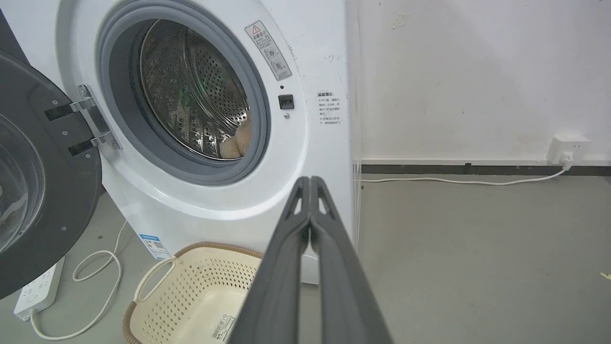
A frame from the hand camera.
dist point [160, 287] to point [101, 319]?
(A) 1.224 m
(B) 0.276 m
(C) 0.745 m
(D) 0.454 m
B
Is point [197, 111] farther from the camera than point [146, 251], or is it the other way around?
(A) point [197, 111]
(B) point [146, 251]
B
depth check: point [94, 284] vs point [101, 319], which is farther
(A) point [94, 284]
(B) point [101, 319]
A
